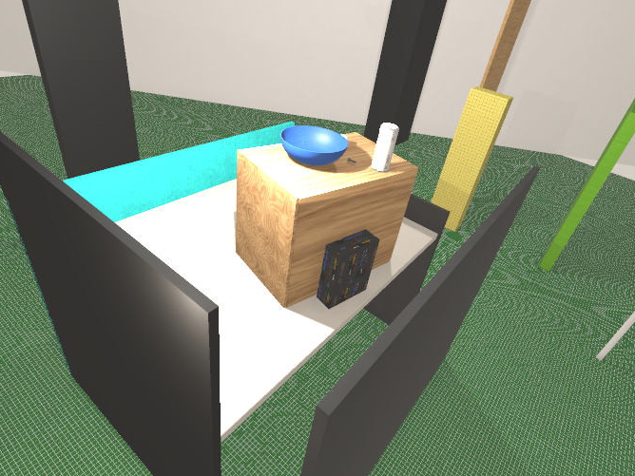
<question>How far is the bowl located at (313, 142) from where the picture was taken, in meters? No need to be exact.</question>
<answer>1.2 m</answer>
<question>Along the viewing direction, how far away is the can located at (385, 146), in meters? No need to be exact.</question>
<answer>1.1 m</answer>
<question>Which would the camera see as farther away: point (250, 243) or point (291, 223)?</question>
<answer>Point (250, 243)</answer>
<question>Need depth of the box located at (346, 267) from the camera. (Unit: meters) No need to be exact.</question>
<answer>1.1 m</answer>
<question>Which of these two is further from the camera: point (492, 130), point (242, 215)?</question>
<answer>Point (492, 130)</answer>
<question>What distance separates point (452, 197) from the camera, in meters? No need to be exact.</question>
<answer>2.7 m</answer>
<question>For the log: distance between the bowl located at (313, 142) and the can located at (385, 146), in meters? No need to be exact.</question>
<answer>0.2 m</answer>
